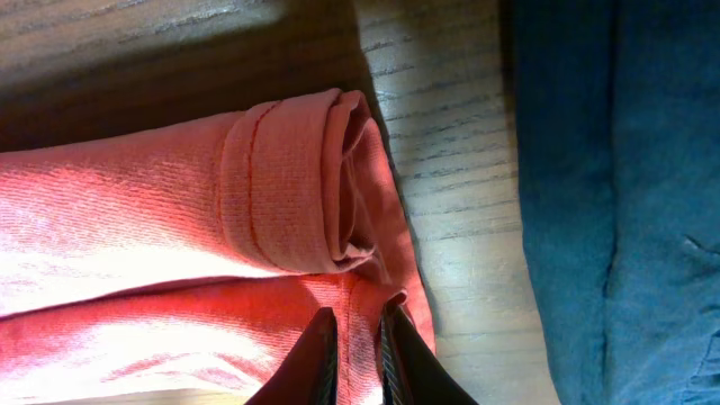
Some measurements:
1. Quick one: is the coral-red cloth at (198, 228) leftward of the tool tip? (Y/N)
Y
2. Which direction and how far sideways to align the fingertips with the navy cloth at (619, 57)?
Maybe 3.7 centimeters to the right.
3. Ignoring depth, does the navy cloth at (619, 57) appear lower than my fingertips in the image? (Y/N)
N.
